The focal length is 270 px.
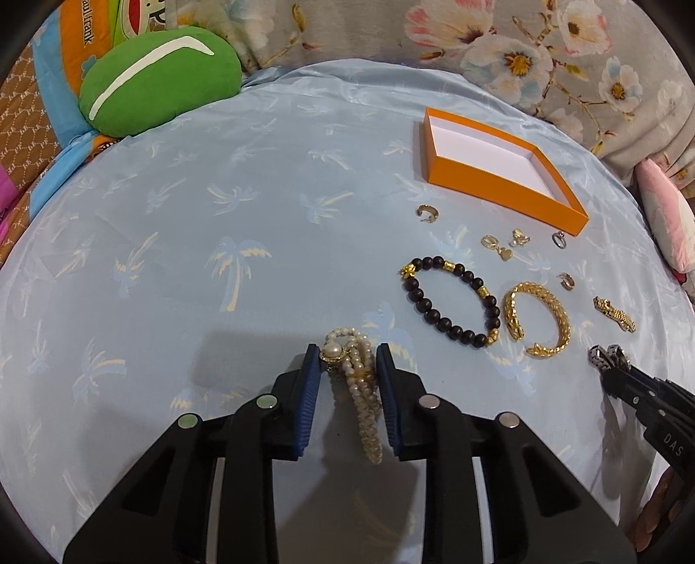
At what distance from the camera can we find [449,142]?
1.066 feet

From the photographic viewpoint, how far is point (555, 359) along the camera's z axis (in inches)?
5.32

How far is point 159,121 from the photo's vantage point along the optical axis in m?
0.324

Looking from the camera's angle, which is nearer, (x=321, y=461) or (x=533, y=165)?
(x=321, y=461)

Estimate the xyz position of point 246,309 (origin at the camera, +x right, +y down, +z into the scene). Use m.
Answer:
(-0.056, 0.016, 0.140)

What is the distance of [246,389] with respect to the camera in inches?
4.49

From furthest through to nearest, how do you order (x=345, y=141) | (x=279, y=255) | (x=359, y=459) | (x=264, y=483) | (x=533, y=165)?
(x=533, y=165) > (x=345, y=141) > (x=279, y=255) > (x=359, y=459) > (x=264, y=483)

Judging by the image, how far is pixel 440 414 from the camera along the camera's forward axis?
67 mm

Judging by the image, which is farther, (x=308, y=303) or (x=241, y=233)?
(x=241, y=233)

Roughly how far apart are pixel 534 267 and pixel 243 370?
0.754ft

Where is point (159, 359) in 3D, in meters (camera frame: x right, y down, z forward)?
(-0.102, 0.042, 0.115)

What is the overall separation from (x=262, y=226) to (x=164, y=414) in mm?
138

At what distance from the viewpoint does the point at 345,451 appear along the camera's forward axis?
0.333 feet

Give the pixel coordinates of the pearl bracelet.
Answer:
[360, 391]

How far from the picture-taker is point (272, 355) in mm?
126

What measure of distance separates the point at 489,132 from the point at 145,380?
0.511m

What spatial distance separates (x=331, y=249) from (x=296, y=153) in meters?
0.148

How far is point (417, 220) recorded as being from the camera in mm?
203
